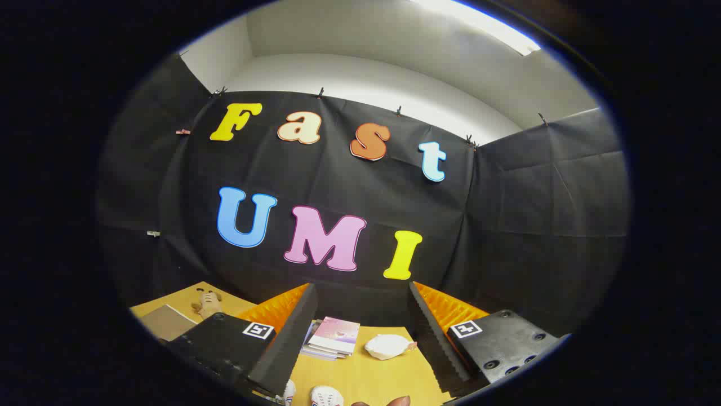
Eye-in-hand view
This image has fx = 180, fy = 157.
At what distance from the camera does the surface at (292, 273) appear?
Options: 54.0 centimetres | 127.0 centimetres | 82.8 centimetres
82.8 centimetres

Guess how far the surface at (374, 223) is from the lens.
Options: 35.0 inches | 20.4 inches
35.0 inches

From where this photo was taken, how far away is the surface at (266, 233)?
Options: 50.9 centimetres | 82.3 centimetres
82.3 centimetres

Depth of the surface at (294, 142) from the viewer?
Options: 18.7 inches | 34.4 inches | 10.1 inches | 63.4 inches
34.4 inches

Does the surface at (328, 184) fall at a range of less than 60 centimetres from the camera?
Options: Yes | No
No

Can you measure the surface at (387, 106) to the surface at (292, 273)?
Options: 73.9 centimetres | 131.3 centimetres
131.3 centimetres

